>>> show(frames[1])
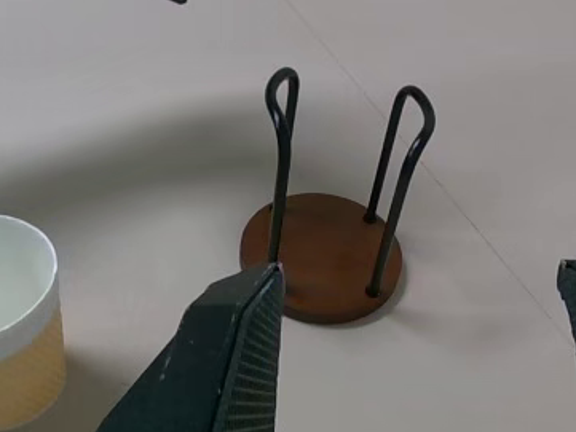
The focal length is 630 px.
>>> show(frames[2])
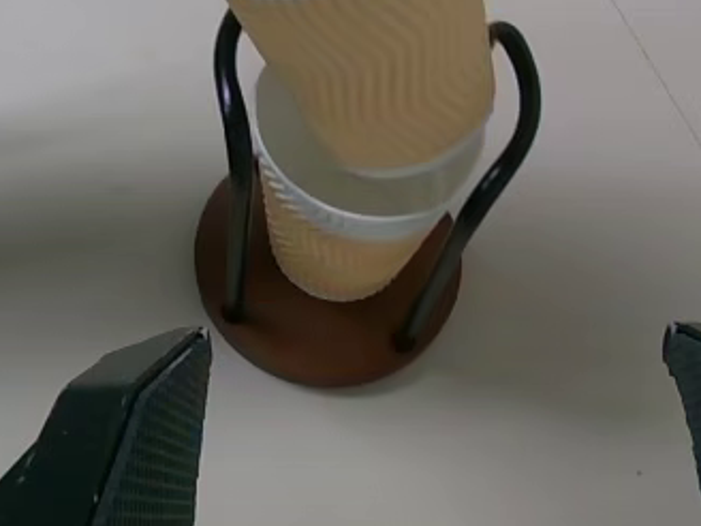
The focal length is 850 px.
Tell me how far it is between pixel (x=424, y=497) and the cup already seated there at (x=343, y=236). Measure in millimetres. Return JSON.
{"answer_mm": 114}
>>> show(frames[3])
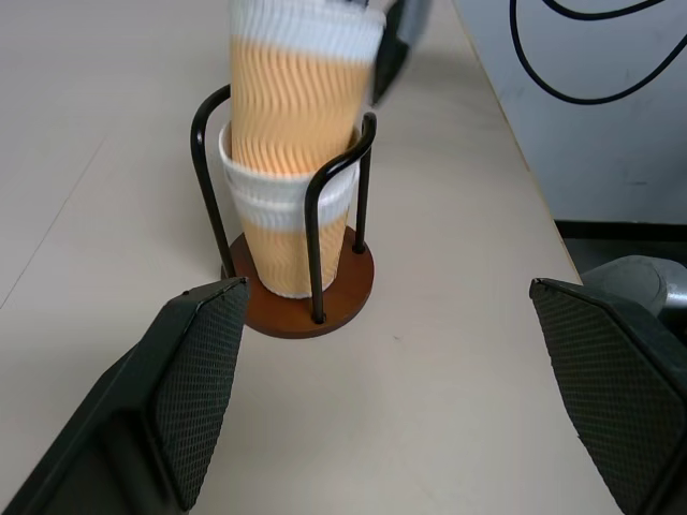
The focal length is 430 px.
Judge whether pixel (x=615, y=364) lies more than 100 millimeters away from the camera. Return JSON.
{"answer": false}
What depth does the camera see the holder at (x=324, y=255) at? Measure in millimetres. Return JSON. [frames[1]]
{"answer_mm": 388}
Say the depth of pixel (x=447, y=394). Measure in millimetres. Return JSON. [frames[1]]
{"answer_mm": 338}
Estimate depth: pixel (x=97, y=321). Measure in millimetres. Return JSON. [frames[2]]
{"answer_mm": 313}
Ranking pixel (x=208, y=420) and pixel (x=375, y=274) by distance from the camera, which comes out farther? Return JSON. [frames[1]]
{"answer": "pixel (x=375, y=274)"}
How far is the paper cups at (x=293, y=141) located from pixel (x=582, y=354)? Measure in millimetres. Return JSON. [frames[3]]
{"answer_mm": 147}
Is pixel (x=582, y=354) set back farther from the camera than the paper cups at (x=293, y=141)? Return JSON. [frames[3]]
{"answer": false}
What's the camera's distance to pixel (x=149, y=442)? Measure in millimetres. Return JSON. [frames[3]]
{"answer_mm": 60}
